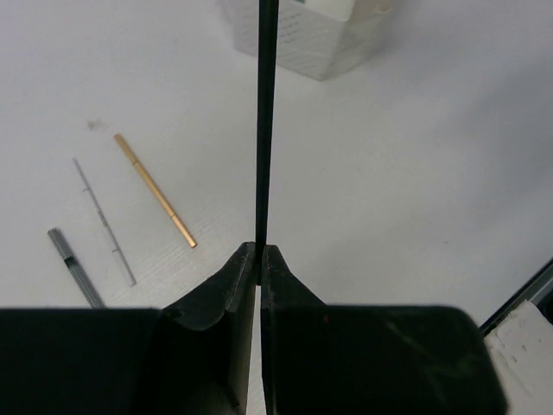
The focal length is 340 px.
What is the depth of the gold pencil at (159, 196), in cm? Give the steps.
Actual size ~ 15.2 cm
Edge pixels: (116, 134), (194, 246)
Apparent size = sqrt((194 - 116)**2 + (246 - 134)**2) = 136 px
Depth = focal length * actual size / apparent size = 340 * 15.2 / 136 = 38.0 cm
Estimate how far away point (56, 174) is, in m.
0.359
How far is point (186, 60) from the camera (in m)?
0.401
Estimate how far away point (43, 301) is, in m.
0.333
